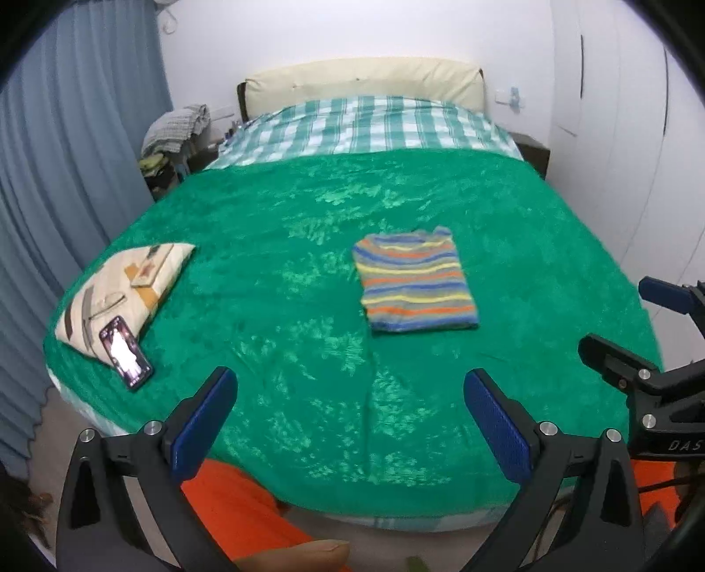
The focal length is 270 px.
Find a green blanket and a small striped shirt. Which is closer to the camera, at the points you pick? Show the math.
Green blanket: at (309, 273), depth ≈ 57.1 cm
Small striped shirt: at (414, 284), depth ≈ 50.6 cm
Depths: 50.6 < 57.1
Answer: small striped shirt
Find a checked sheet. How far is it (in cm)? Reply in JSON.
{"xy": [366, 128], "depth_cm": 133.2}
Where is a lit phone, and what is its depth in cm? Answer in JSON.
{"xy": [126, 352], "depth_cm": 42.1}
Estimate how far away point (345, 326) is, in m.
0.468
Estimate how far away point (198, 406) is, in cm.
7.7
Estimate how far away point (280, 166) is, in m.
1.125
